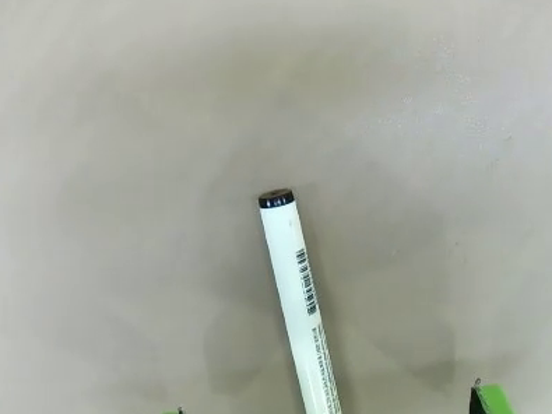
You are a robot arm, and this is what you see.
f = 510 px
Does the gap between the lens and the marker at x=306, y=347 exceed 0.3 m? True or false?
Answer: false
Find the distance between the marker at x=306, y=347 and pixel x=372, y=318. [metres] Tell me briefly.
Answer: Around 0.022 m, point to point.
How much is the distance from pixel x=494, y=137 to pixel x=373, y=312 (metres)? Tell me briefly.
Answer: Close to 0.062 m.
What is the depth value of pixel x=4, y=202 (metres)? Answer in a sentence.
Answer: Pixel x=4, y=202 sits about 0.149 m away.
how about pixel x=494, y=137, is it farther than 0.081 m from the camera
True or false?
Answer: true
